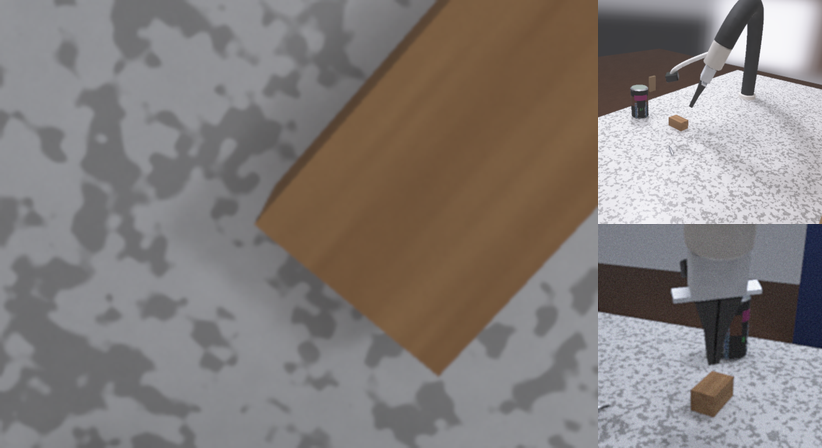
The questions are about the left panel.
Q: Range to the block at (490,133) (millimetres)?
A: 151 mm.
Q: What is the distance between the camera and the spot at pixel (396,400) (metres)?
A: 0.198 m.
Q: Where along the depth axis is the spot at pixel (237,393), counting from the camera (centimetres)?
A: 20.0 cm.
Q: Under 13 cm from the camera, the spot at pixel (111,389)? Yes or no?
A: No.
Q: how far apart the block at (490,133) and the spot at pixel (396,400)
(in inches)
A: 2.7 in.
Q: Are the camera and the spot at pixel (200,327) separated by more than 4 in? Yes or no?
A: Yes.
